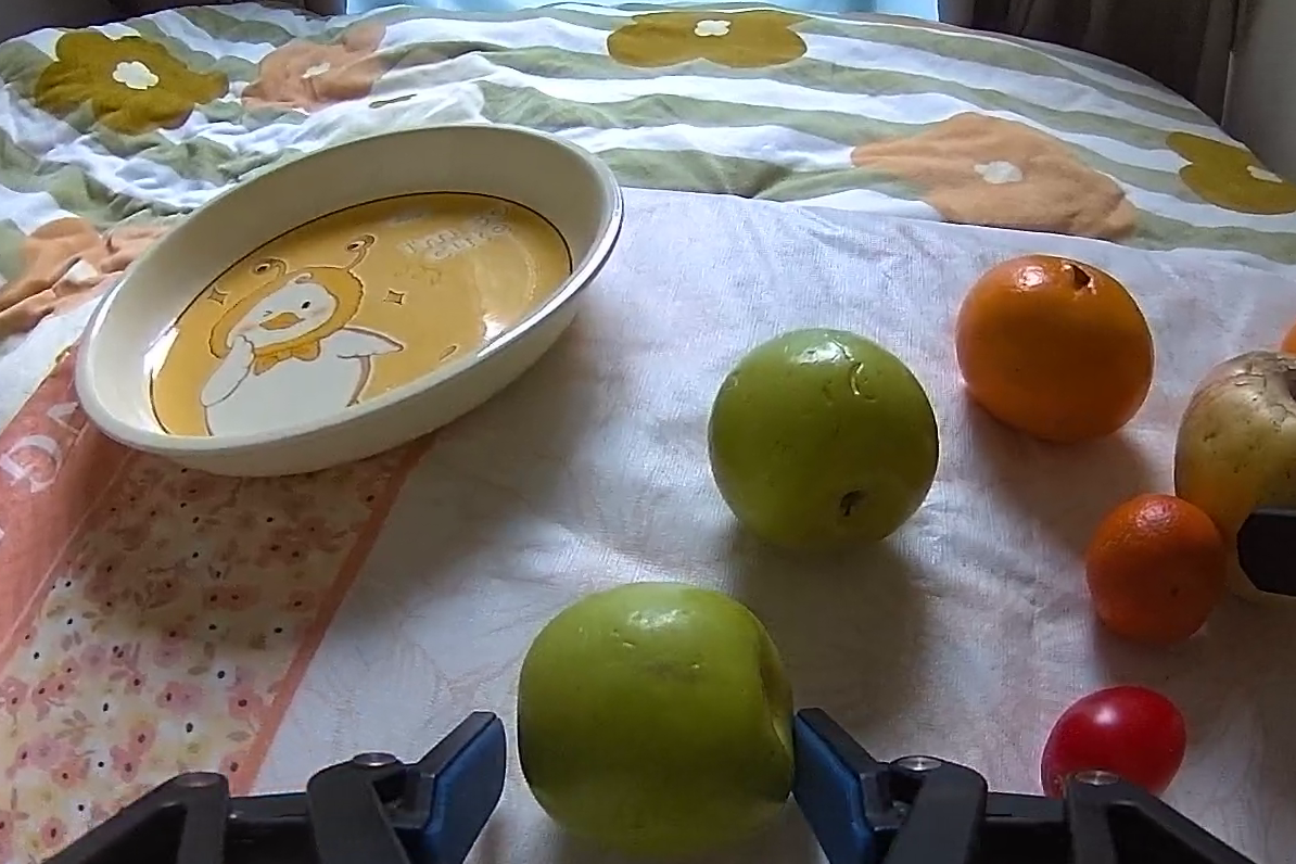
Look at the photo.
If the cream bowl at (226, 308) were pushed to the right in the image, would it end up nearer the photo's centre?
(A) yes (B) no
A
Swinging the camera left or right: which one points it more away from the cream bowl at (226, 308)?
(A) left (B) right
B
